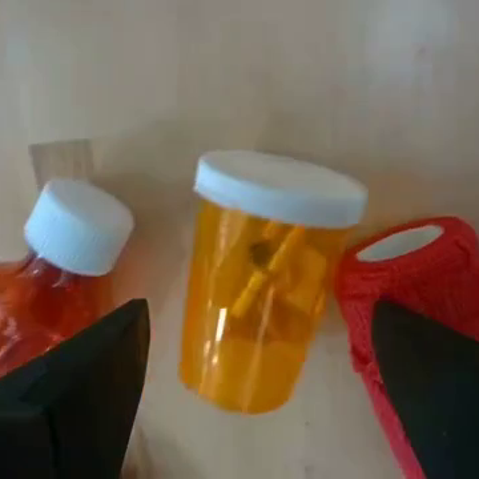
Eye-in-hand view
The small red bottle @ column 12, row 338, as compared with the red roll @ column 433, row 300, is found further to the left in the image.
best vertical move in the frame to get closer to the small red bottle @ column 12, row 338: down
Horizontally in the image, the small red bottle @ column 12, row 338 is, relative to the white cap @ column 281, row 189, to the left.
